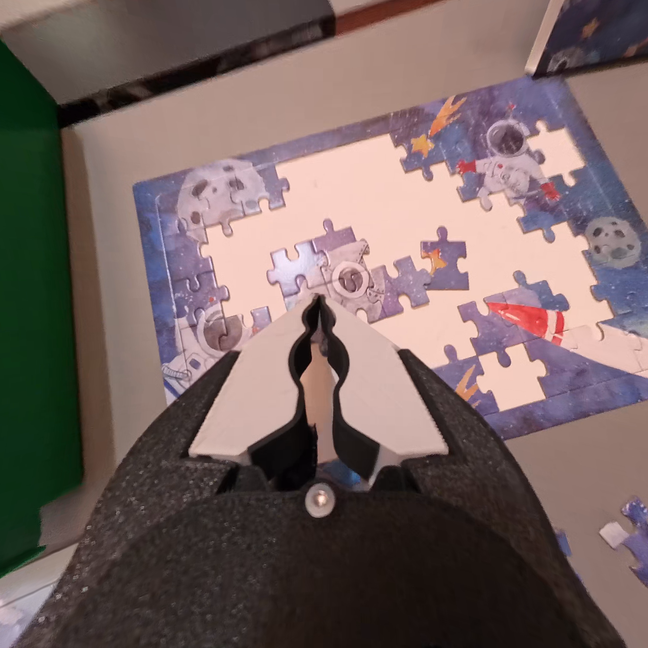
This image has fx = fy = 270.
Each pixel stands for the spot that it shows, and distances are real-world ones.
What distance is there between point [371, 119] and point [165, 66]? Roughly is fine.
16 centimetres

Roughly how far is point [9, 386] from point [393, 84] in the actual scene? Roughly is fine.
28 centimetres

Please report the distance between the lens and point [75, 318]. Roughly is fine.
17 centimetres

